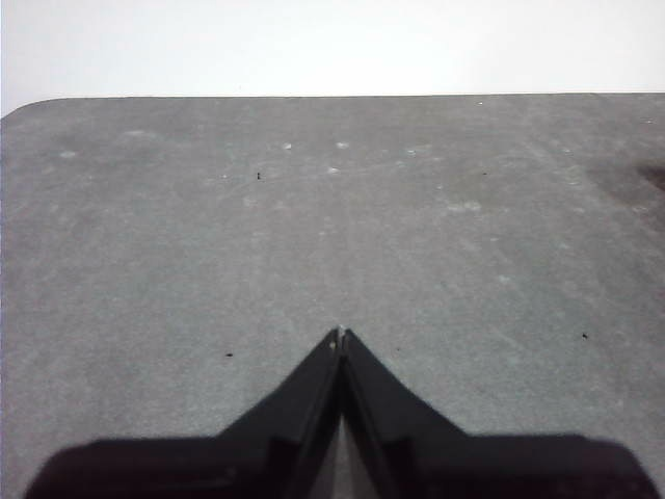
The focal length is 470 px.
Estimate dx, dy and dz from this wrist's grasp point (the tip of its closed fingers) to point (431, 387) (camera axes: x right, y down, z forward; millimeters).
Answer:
(50, 48, 125)

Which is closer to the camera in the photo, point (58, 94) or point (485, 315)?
point (485, 315)

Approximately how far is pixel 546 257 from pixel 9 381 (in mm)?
360

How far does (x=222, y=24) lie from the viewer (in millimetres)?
637

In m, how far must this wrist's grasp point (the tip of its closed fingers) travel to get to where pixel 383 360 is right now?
0.148

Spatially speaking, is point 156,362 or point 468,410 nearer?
point 468,410

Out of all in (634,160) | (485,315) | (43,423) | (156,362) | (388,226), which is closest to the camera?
(43,423)

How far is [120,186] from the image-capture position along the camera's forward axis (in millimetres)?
449

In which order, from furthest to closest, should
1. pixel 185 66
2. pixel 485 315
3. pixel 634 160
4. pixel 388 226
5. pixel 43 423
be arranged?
pixel 185 66, pixel 634 160, pixel 388 226, pixel 485 315, pixel 43 423

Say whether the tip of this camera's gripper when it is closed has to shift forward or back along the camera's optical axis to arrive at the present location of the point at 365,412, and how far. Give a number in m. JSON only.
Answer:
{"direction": "back", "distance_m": 0.046}

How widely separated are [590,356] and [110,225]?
36.4 centimetres

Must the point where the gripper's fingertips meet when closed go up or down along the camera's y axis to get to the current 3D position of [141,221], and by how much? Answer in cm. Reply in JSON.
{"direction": "up", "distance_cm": 5.0}

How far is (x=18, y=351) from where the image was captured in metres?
0.274

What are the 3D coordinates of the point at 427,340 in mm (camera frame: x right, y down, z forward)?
(53, 55, 288)

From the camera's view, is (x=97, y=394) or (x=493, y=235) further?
(x=493, y=235)

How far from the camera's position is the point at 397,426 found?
81 millimetres

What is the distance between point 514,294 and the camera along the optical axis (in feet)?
1.069

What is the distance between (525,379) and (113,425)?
0.714 feet

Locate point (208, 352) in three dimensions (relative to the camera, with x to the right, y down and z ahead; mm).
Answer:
(-77, 60, 276)

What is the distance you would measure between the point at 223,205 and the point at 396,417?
36.5 centimetres

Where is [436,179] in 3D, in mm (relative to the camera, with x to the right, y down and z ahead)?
(97, -71, 475)

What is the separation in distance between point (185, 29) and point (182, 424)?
0.568m

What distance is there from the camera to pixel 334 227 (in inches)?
15.59

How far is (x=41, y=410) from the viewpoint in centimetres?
24.2

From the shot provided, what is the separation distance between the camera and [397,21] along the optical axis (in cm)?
65.1

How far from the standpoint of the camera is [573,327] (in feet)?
0.981

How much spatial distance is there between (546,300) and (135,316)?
0.886ft
